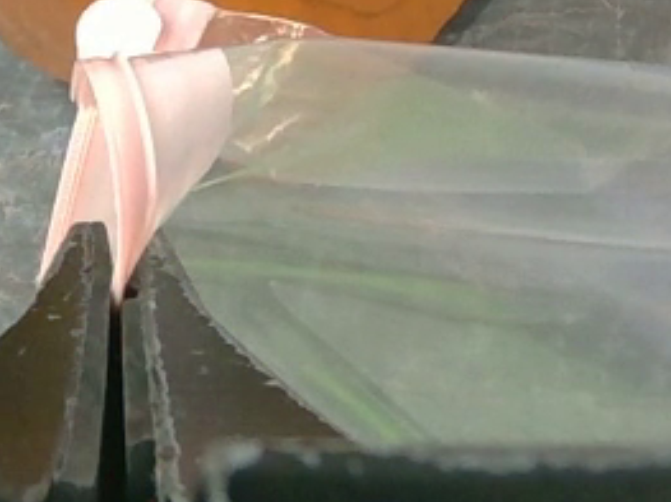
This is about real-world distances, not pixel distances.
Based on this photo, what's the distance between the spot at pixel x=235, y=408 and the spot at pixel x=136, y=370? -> Around 1.3 centimetres, point to point.
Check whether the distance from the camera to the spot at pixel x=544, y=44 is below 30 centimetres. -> No.
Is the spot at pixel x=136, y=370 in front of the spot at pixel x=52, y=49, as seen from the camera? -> Yes.
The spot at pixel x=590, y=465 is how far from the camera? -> I'd say 3.7 centimetres.
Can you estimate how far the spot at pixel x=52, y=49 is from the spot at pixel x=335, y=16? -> Somewhere around 13.1 centimetres.
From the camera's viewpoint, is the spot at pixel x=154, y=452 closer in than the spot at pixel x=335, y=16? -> Yes.
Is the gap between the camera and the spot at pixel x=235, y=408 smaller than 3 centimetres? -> No.
